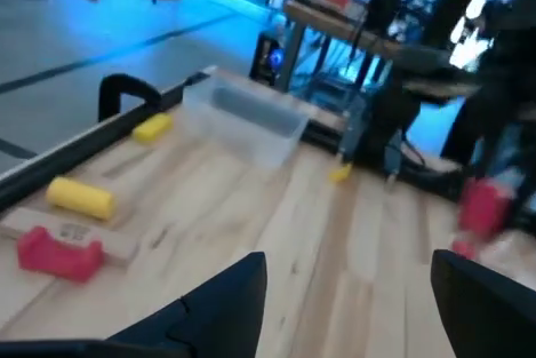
Operator: Determine how far the end effector tips are from the red block at (57, 259).
Robot: roughly 341 mm
Operator: How far would the fingers have to move in a straight line to touch the yellow cylinder at (73, 195)?
Robot: About 389 mm from the yellow cylinder at (73, 195).
